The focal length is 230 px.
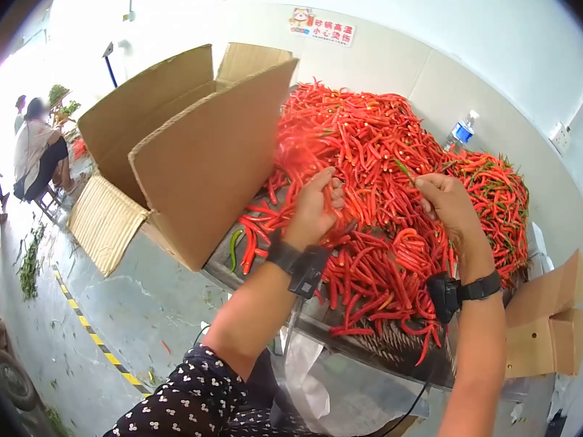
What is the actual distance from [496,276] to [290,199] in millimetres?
361

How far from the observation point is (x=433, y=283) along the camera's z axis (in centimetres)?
24.3

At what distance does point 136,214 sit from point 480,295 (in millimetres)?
399

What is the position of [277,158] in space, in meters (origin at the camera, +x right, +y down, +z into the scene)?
(-0.031, -0.127, 0.467)

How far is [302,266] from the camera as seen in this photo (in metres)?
0.294

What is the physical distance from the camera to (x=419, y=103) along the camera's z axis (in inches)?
32.16

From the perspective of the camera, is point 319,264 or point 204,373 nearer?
point 204,373

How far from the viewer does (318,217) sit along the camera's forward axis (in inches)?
13.45

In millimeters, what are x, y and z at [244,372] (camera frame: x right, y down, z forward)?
(-63, 197, 234)

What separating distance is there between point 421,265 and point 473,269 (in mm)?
178

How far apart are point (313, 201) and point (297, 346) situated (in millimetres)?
257

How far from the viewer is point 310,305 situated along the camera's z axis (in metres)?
0.337

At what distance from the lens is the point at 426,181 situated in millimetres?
274

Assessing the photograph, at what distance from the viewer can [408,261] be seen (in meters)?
0.385

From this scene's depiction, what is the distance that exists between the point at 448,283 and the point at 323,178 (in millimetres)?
251

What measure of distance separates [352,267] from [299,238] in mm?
104

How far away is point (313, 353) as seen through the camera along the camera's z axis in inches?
14.07

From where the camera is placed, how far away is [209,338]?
241mm

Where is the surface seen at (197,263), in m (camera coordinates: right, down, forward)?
(-0.148, 0.068, 0.324)
